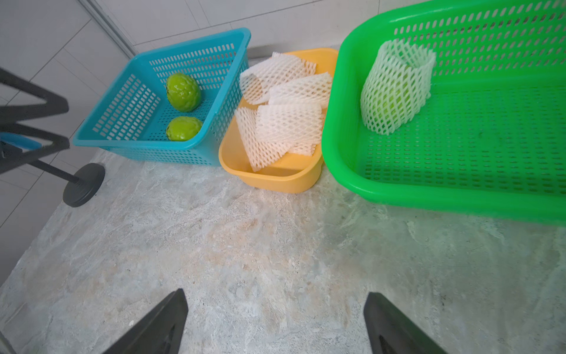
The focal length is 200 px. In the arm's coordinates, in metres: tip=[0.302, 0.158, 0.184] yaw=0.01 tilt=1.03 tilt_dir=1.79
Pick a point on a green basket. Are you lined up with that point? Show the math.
Green basket: pixel (476, 157)
Where the gripper would land if it went straight down: (321, 308)
Error right in the image: about 0.213 m
Error up in the image: about 0.157 m
Image right, in the arm's axes = (cos(yaw), sin(yaw)) = (cos(0.01), sin(0.01)) = (1.000, 0.010)
Image up, in the arm's axes = (-sin(yaw), cos(yaw)) = (-0.010, 1.000)
Move = error right * image right + error up * image up = 0.213 * (1.000, 0.010) + 0.157 * (-0.010, 1.000) = (0.211, 0.159) m
New position = tip + move = (0.302, 0.158) + (0.211, 0.159) = (0.513, 0.317) m
Distance to move = sqrt(0.211^2 + 0.159^2) = 0.264 m
Lined up (within 0.02 m)? 0.264 >= 0.02, so no
